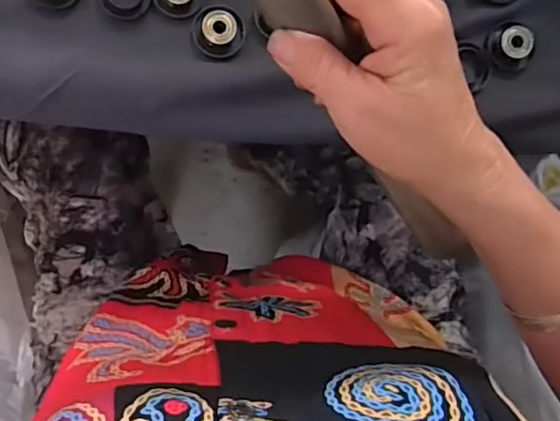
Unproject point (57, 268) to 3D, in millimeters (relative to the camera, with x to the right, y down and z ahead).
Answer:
(-176, 46, 433)

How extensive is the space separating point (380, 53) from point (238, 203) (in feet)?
2.062

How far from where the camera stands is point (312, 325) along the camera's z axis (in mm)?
370

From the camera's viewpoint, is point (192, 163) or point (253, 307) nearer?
point (253, 307)

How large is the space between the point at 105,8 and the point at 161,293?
208 millimetres

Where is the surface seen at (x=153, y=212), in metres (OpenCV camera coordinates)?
(-0.112, 0.002, 0.489)

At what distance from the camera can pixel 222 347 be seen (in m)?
0.337

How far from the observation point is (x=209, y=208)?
2.837 feet

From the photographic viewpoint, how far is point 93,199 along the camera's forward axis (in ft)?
1.409

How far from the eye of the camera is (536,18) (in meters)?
0.399

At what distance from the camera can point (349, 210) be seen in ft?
1.637

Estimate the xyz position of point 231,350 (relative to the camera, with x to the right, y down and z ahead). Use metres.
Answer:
(-0.029, 0.083, 0.334)

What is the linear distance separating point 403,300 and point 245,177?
43.6 centimetres

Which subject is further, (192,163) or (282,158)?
(192,163)

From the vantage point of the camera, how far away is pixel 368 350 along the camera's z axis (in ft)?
1.081

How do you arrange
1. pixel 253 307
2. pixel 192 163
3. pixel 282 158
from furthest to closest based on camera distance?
pixel 192 163 → pixel 282 158 → pixel 253 307

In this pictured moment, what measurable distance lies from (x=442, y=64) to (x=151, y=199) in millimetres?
303

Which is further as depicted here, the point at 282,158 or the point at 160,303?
the point at 282,158

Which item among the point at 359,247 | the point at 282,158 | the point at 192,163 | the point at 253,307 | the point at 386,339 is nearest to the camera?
the point at 386,339

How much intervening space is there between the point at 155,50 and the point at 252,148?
0.406 meters

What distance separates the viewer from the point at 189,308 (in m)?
0.409

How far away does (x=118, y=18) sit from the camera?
35.8 cm

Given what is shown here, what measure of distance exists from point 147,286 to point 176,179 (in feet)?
1.395
